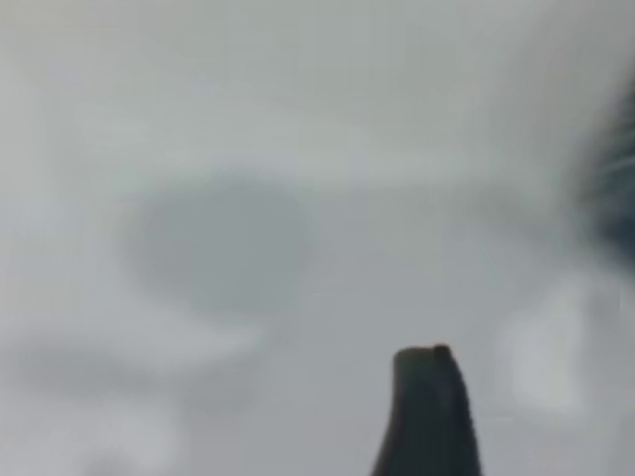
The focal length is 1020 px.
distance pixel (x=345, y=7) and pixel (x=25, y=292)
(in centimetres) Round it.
9 cm.

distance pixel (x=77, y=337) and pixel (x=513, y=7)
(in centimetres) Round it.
11 cm.

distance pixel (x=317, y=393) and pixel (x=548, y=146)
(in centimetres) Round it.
7 cm.

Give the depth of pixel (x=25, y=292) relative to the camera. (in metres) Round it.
0.20 m.

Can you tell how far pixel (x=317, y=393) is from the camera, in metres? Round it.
0.20 m.

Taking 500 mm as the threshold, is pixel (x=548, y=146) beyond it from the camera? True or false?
False.

